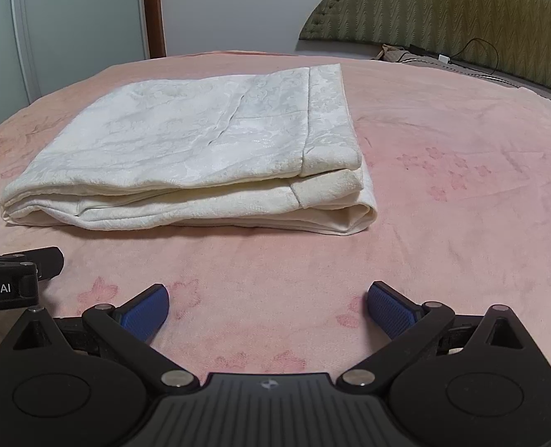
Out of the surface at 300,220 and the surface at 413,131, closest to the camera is the surface at 300,220.
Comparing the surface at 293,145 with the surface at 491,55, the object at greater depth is the surface at 491,55.
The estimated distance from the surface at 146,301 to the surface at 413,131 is 30 cm.
